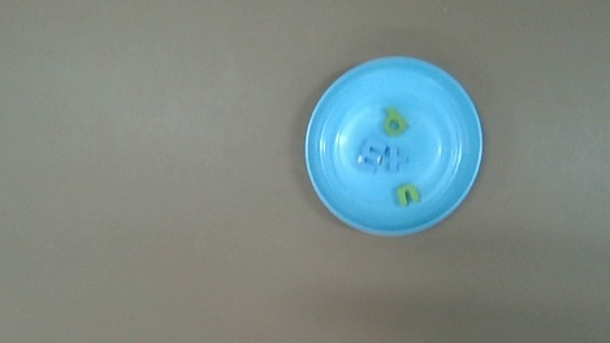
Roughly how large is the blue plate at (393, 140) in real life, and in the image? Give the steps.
Actual size: about 20.1 cm
Edges: (394, 57), (394, 234)
Apparent size = 234 - 57 = 177 px
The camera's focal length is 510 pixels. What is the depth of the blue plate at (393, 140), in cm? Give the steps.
Depth = focal length * actual size / apparent size = 510 * 20.1 / 177 = 57.9 cm
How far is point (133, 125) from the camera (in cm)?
62.2
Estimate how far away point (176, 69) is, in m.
0.608
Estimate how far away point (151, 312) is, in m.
0.655
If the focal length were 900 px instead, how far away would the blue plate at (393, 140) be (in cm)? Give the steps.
Depth = focal length * actual size / apparent size = 900 * 20.1 / 177 = 102.2 cm
